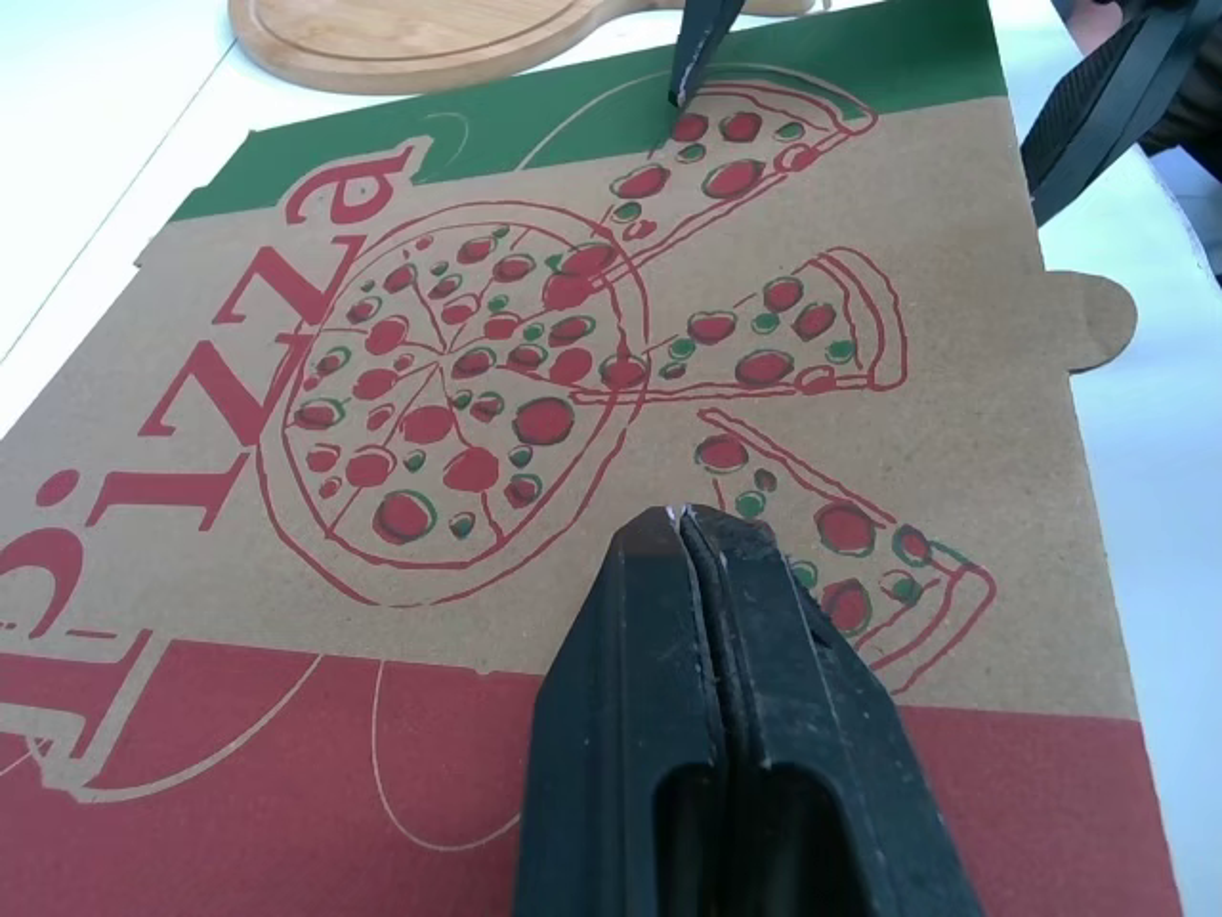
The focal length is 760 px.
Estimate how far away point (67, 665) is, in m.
0.120
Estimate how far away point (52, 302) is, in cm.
24.2
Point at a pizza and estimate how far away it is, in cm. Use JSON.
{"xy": [898, 591], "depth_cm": 9.2}
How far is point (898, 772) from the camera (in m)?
0.060
